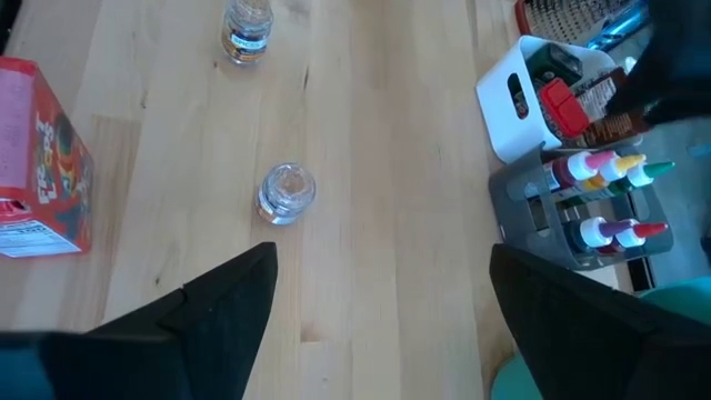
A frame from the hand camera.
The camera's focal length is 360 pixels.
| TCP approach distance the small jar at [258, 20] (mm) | 242 |
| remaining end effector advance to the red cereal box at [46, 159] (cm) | 8 |
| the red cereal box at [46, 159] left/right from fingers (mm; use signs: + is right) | -164 |
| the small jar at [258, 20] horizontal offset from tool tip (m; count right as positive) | -0.09 |
